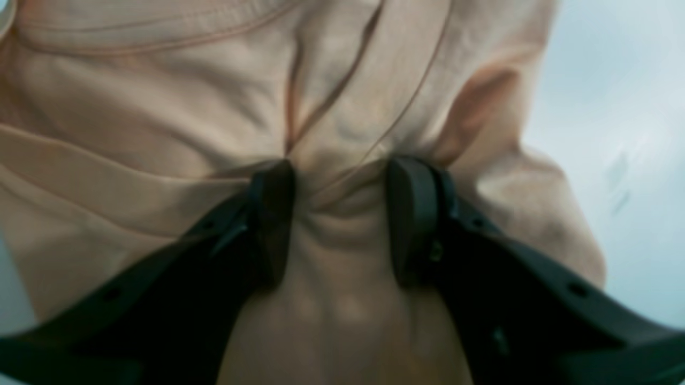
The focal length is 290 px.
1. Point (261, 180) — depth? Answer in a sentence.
Point (261, 180) lies at roughly 0.087 metres from the camera.
